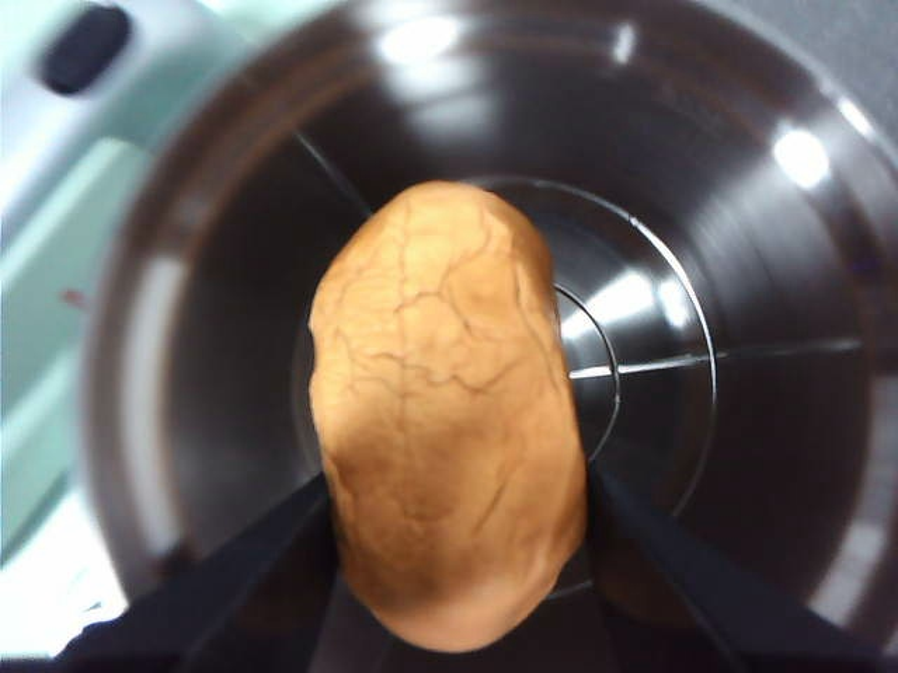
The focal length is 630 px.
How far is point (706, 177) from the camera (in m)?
0.145
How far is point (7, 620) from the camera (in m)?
0.194
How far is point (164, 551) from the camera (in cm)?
12.0
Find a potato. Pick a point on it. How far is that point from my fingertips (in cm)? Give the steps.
Where the fingertips would meet: pixel (465, 486), depth ~ 12.3 cm
Potato: pixel (441, 391), depth ~ 10.4 cm
Ahead = object depth - fingertip depth = 10.4 - 12.3 = -1.9 cm
Right of the fingertips ~ -0.4 cm
Down from the fingertips ~ -2.0 cm
Total distance = sqrt(ahead**2 + right**2 + down**2) = sqrt((-1.9)**2 + (-0.4)**2 + (-2.0)**2) = 2.8 cm
